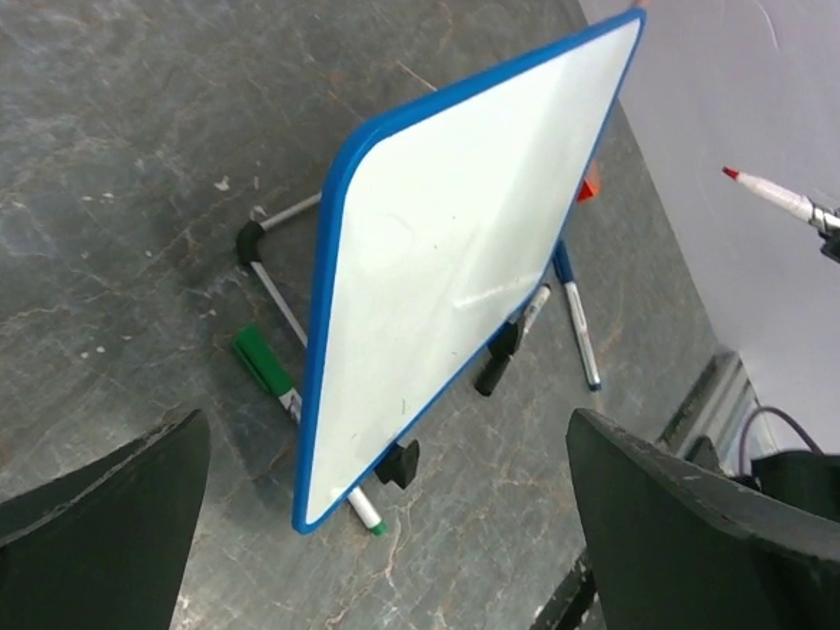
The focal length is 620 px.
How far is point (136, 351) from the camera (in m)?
0.292
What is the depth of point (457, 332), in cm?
36.4
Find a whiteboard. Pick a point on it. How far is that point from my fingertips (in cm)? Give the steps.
Where the fingertips would meet: pixel (387, 423), depth ≈ 14.9 cm
Whiteboard: pixel (452, 258), depth ≈ 29.3 cm
Ahead = object depth - fingertip depth = 29.3 - 14.9 = 14.4 cm
Right of the fingertips ≈ 2.9 cm
Down from the fingertips ≈ -6.0 cm
Total distance = √(ahead² + right² + down²) = √(14.4² + 2.9² + (-6.0)²) = 15.9 cm
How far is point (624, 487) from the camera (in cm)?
11.2
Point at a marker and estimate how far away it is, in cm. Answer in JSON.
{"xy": [776, 194], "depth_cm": 27.4}
